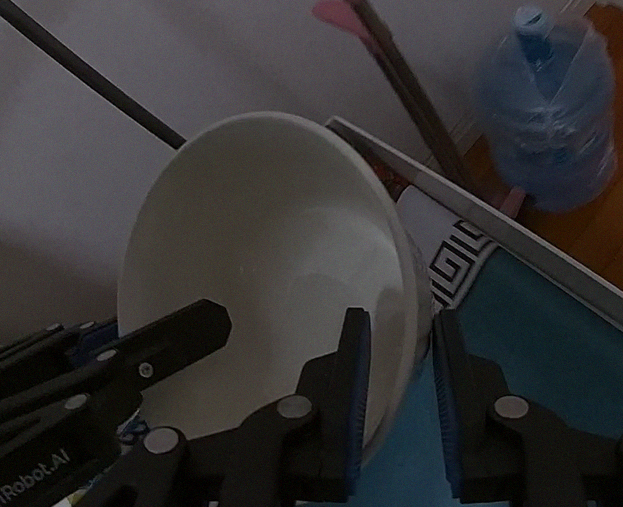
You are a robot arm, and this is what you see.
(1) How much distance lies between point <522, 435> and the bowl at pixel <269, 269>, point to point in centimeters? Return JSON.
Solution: {"result_cm": 11.4}
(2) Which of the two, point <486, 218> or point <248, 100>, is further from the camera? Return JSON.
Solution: {"result": "point <248, 100>"}
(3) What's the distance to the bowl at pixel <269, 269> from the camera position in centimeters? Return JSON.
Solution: {"result_cm": 16.2}
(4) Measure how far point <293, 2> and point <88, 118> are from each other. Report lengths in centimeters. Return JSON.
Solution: {"result_cm": 31.2}
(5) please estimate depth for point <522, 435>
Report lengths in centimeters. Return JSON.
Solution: {"result_cm": 6.4}
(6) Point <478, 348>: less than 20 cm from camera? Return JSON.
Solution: {"result": true}
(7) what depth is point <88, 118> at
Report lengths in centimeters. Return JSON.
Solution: {"result_cm": 48.3}
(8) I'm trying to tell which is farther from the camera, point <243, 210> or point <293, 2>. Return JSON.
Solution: {"result": "point <293, 2>"}
